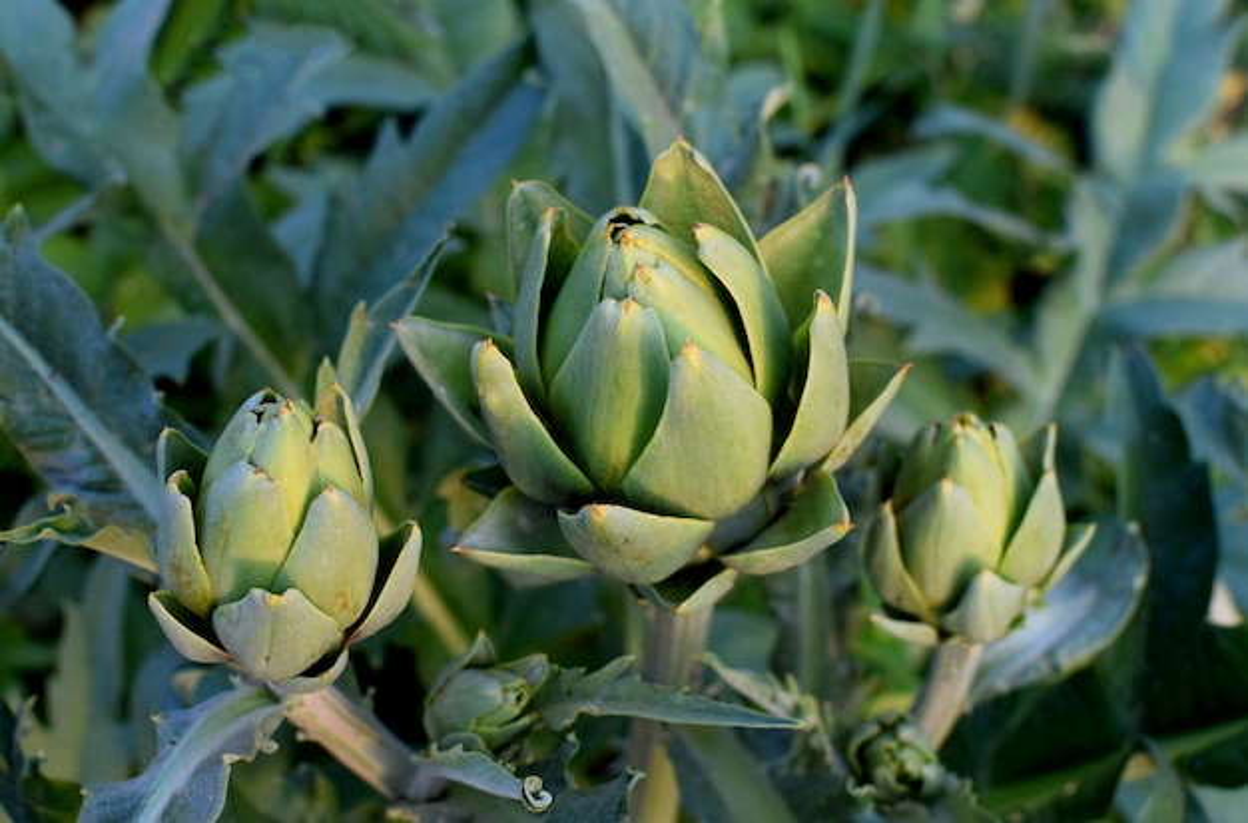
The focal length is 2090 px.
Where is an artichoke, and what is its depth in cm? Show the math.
Position in the image: (662, 385)
Endpoints: (459, 545), (850, 285)
Size in pixels = sqrt((850 - 459)^2 + (545 - 285)^2) = 470 px
True size: about 11.6 cm
Depth = focal length * true size / size in pixels = 2090 * 11.6 / 470 = 51.6 cm
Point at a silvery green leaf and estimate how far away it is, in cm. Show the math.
Position in the image: (638, 702)
Endpoints: (541, 690), (798, 724)
Size in pixels = sqrt((798 - 541)^2 + (724 - 690)^2) = 259 px
True size: about 6.7 cm
Depth = focal length * true size / size in pixels = 2090 * 6.7 / 259 = 54.1 cm
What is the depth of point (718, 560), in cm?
53.7
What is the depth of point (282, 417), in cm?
49.5
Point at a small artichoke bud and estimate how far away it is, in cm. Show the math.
Position in the image: (278, 545)
Endpoints: (274, 393), (278, 680)
Size in pixels = sqrt((278 - 274)^2 + (680 - 393)^2) = 287 px
True size: about 6.8 cm
Depth = focal length * true size / size in pixels = 2090 * 6.8 / 287 = 49.5 cm
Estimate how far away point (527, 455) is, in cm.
52.0
